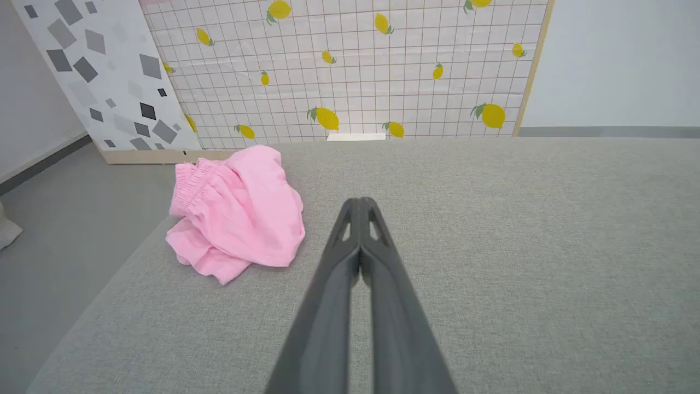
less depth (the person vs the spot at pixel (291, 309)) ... not found
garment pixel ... (237, 211)
